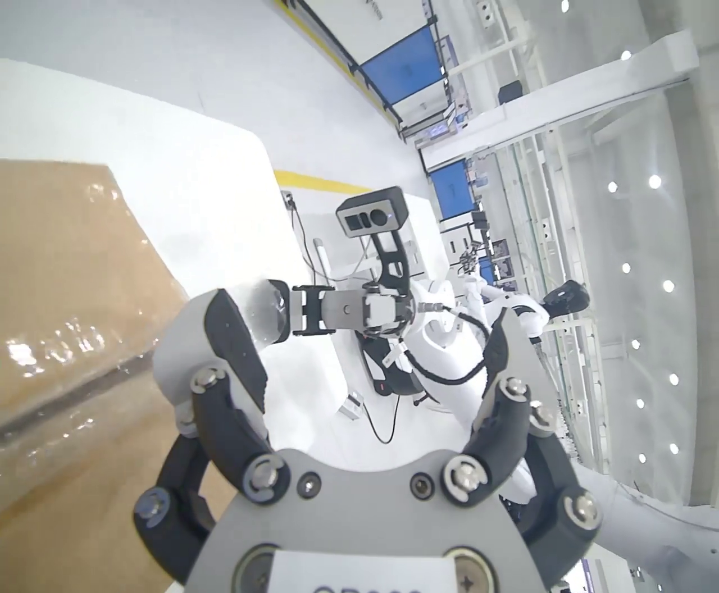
Which is further off, the spot at (338, 176) or the spot at (367, 45)? Answer in a sentence. It would be the spot at (367, 45).
Tell me the distance from the viewpoint to the spot at (426, 160). In cm, please. Tell me briefly. About 532cm.
What is the depth value of the spot at (94, 393), in cm? Answer in a sentence. The depth is 12cm.
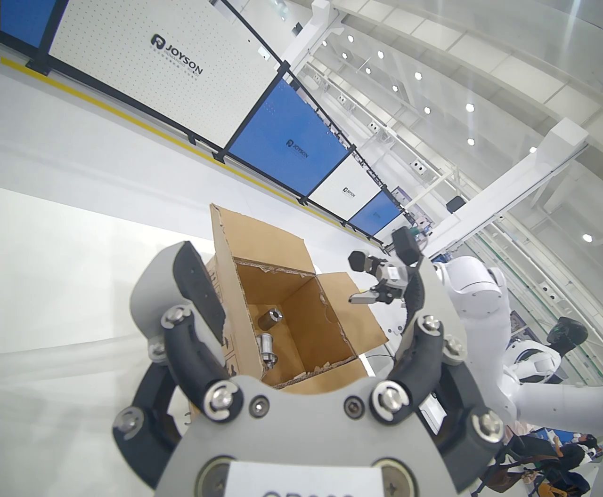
Which is further off, the spot at (239, 246) or the spot at (106, 72)? Answer in a sentence. It would be the spot at (106, 72).
Tell me the distance from the viewpoint to the spot at (132, 237). In cm, please. Tell me briefly. About 48cm.
What is the depth value of the spot at (254, 175), in cm? Answer in a sentence. The depth is 289cm.
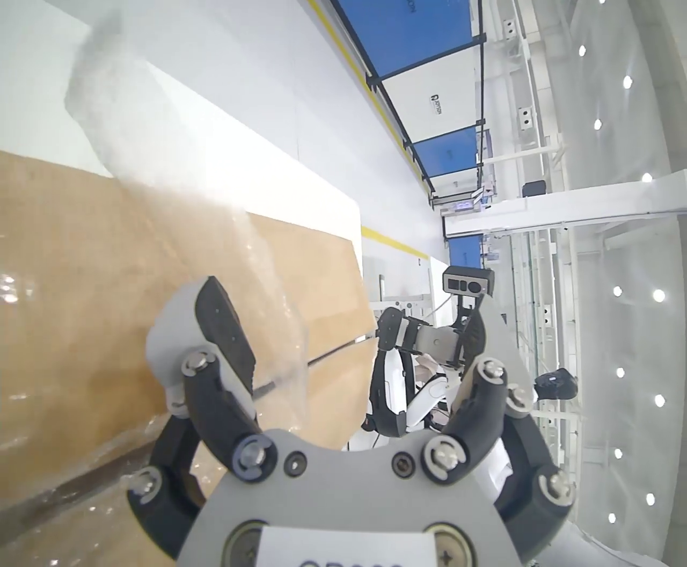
Which is further off, the spot at (352, 556) or the spot at (402, 15)? Answer in a sentence. It would be the spot at (402, 15).
Tell me the distance from the viewpoint to the spot at (225, 264). In cm, please. Tell me briefly. About 16cm.
What is the depth value of the spot at (435, 392), in cm? Answer in a sentence. The depth is 185cm.
